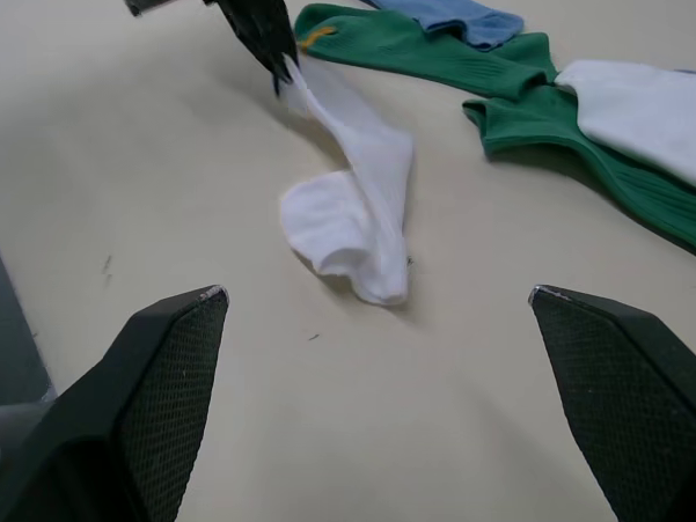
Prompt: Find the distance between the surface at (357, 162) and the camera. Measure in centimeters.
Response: 26.4 centimetres

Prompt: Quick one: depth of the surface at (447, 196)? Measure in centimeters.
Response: 25.9 centimetres

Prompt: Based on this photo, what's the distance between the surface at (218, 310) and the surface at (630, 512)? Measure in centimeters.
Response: 8.3 centimetres

